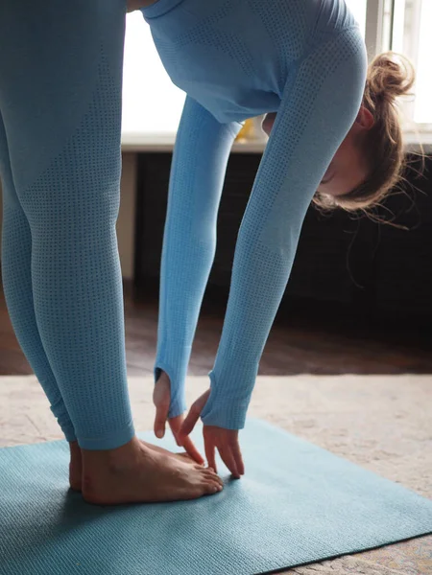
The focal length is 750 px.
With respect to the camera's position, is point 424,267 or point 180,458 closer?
point 180,458

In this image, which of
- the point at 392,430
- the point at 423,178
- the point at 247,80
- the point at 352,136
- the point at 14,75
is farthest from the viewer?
the point at 423,178

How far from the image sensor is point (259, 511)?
3.68ft

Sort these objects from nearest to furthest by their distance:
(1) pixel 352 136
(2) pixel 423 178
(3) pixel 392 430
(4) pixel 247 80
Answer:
(4) pixel 247 80 → (1) pixel 352 136 → (3) pixel 392 430 → (2) pixel 423 178

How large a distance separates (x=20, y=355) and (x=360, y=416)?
1069 millimetres

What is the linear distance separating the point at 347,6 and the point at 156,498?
0.78m

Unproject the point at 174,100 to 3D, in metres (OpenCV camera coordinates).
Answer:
(-0.24, -1.06, 4.22)

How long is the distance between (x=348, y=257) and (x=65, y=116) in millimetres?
2275

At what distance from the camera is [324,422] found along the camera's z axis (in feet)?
5.56

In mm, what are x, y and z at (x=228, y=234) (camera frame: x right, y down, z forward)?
(57, -251, 3520)

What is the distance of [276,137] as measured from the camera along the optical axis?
107 cm

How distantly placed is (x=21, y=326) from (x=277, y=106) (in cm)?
53

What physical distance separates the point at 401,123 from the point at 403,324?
6.12 feet

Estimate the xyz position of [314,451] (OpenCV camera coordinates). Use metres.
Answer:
(0.19, 0.32, 1.45)

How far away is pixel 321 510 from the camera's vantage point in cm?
115

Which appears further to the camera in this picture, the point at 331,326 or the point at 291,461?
the point at 331,326

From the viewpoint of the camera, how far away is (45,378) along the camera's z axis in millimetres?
1132

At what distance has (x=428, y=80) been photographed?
3.12 metres

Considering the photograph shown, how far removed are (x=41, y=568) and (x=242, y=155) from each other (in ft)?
8.86

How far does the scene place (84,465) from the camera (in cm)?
107

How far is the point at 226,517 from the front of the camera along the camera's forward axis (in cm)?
109

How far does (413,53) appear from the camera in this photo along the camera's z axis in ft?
10.4

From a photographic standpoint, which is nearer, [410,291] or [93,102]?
[93,102]
